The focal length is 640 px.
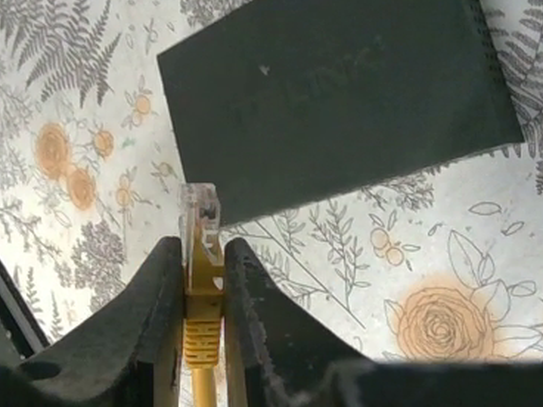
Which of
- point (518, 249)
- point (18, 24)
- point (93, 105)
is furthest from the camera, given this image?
point (18, 24)

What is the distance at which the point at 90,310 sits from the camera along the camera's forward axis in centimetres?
42.8

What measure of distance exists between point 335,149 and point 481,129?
2.43 inches

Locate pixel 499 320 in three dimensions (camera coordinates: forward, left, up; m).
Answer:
(0.273, -0.092, -0.048)

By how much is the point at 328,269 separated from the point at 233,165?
6.8 cm

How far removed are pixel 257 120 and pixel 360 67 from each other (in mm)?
58

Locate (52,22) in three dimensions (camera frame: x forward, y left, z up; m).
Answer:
(0.429, 0.154, 0.127)

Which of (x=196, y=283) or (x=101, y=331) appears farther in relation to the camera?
(x=196, y=283)

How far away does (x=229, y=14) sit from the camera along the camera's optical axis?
0.307 meters

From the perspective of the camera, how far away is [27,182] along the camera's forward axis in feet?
1.514

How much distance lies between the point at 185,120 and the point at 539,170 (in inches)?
6.61

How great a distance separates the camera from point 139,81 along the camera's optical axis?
0.384m

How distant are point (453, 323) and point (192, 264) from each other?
0.584 feet

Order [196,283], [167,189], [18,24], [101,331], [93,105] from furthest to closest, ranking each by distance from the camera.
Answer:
[18,24] → [93,105] → [167,189] → [196,283] → [101,331]

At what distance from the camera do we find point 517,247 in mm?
266

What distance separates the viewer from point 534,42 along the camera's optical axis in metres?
0.254

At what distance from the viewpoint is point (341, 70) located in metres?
0.275

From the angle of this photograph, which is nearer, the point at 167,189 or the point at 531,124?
the point at 531,124

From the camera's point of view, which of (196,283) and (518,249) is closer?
(196,283)

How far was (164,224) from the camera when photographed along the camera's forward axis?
38.2 cm

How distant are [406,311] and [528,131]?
9.4cm

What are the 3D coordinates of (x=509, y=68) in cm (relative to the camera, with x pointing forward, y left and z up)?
(26.0, -9.4, 5.4)

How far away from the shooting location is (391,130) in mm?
265
